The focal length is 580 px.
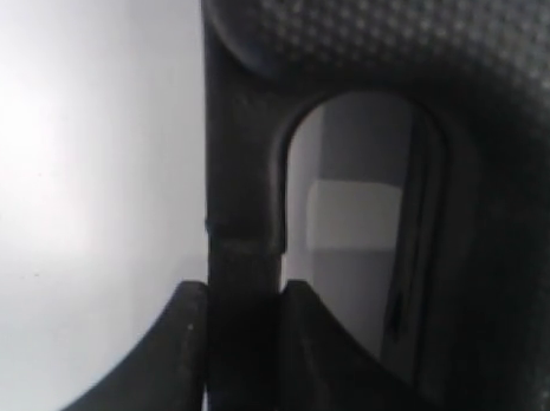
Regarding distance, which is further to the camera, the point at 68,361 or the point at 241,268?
the point at 68,361

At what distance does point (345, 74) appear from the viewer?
8.5cm

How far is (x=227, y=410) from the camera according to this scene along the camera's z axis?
0.379 ft

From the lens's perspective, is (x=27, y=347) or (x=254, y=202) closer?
(x=254, y=202)

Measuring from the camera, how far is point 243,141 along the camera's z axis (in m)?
0.100

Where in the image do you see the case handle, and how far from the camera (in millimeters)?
[241,173], 102 millimeters

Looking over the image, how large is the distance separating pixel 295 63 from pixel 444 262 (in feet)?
0.148

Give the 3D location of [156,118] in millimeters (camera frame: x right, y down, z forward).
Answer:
(-26, -19, 126)

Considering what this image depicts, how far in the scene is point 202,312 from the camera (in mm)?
102

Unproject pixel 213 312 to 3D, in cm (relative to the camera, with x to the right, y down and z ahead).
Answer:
(-1.2, 2.0, 11.1)

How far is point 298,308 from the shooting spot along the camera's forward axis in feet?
0.338

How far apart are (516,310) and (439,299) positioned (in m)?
0.014

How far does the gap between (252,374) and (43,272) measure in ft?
0.198

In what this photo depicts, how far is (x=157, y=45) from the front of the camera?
4.73 inches

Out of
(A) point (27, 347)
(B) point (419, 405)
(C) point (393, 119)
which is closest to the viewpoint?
(B) point (419, 405)

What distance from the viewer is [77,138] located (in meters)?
0.128

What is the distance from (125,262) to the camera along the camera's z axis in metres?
0.139

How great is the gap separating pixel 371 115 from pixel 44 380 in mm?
108
